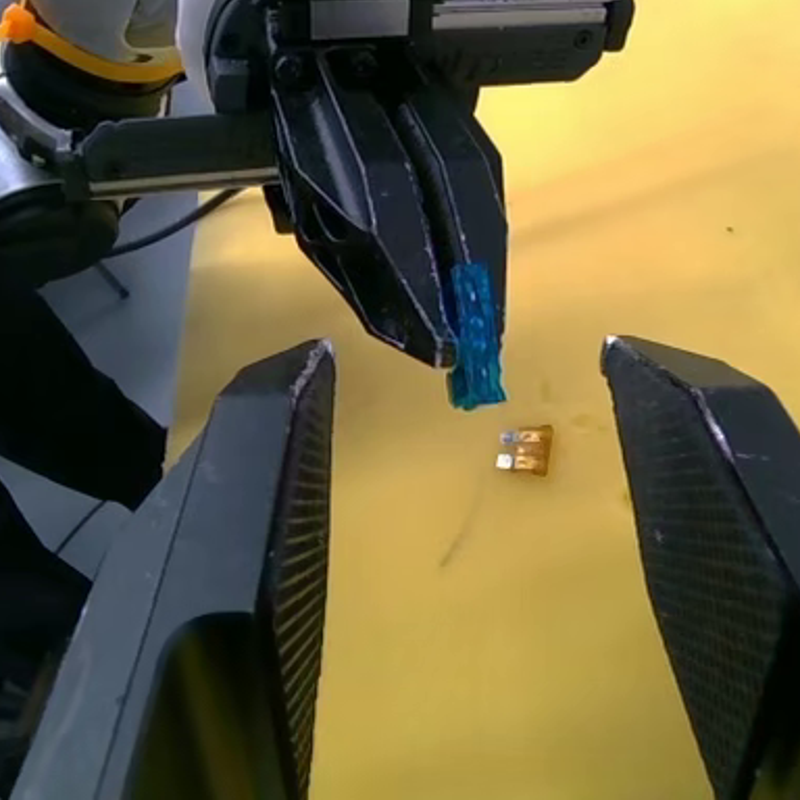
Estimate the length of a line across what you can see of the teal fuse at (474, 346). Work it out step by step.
Real size ≈ 2.0 cm
Opposite edges: (469, 261), (478, 406)
Size in pixels = √((478 - 469)² + (406 - 261)²) = 145 px
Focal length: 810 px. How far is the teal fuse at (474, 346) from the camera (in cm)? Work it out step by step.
Depth = focal length × real size / size in pixels = 810 × 2.0 / 145 = 11.2 cm
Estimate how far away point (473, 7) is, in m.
0.154
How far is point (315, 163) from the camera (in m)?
0.134
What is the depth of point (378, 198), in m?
0.121
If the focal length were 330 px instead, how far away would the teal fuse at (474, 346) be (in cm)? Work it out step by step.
Depth = focal length × real size / size in pixels = 330 × 2.0 / 145 = 4.6 cm
